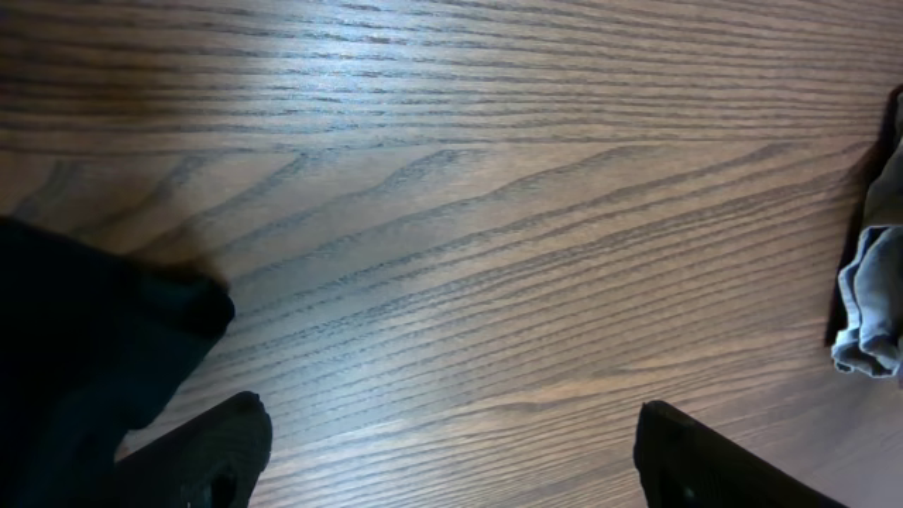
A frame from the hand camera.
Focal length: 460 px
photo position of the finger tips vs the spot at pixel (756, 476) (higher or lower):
Higher
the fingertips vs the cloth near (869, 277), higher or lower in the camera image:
Lower
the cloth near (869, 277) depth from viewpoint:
11.8 inches
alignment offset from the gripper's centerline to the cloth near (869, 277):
Right by 10.9 inches, down by 2.9 inches
